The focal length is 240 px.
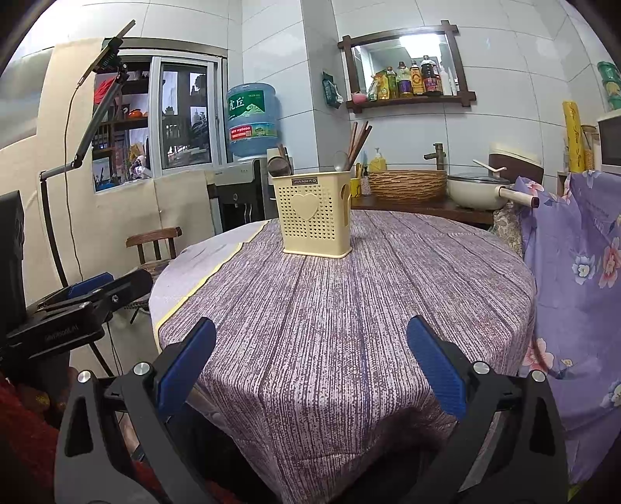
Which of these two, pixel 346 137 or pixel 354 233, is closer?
pixel 354 233

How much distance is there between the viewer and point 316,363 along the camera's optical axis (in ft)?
0.631

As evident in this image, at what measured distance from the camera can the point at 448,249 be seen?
0.413m

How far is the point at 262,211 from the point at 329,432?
3.269ft

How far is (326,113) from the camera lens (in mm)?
1110

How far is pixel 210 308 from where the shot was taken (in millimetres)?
293

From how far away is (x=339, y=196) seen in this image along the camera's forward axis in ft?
1.289

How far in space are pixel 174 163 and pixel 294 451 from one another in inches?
50.20

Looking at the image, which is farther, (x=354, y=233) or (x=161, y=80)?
(x=161, y=80)

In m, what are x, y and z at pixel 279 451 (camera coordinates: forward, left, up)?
(0.163, 0.030, -0.189)

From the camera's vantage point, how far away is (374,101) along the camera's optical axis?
111.1 cm

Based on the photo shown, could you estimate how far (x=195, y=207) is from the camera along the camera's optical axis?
111.1cm

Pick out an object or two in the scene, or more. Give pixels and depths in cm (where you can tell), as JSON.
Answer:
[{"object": "woven basin", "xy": [407, 184], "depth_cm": 87.9}, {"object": "cream pan", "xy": [479, 190], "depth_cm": 68.1}, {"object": "floral sheet", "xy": [581, 248]}]

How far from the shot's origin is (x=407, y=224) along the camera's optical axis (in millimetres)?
618

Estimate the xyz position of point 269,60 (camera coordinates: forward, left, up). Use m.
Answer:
(1.038, 0.243, 1.092)

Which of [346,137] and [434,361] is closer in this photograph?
[434,361]

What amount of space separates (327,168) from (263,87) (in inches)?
21.27

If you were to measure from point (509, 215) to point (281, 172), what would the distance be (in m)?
0.807
